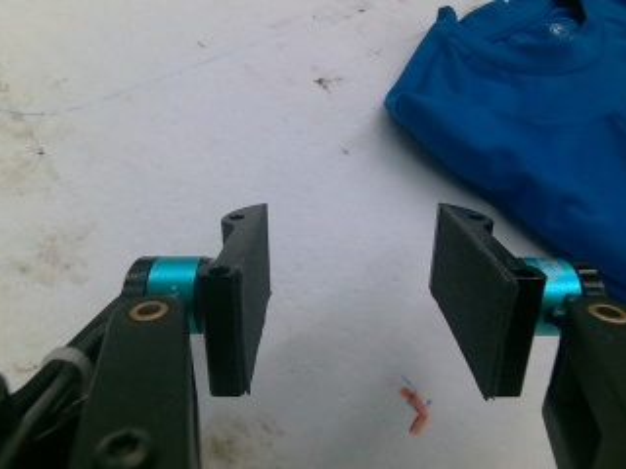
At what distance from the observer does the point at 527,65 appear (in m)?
0.211

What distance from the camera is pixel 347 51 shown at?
207mm

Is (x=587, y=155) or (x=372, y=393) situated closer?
(x=372, y=393)

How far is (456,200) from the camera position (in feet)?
0.516

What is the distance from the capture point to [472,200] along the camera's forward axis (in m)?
0.158

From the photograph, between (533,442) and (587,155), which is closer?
(533,442)

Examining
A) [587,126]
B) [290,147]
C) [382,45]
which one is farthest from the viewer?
[382,45]

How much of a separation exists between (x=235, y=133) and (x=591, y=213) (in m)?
0.126

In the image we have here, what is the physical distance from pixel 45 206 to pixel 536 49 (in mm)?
238

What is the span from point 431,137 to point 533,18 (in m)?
0.160

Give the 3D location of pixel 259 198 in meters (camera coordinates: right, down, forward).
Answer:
(-0.018, -0.012, 0.144)

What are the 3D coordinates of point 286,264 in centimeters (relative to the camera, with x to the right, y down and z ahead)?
(-0.8, 0.9, 13.0)

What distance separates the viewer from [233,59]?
19.0cm

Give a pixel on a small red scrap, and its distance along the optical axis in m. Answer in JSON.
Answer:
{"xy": [421, 411], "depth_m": 0.110}

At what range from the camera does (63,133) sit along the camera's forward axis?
149mm

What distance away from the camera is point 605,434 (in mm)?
56

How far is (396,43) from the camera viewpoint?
0.218 m

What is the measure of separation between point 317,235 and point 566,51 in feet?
0.622
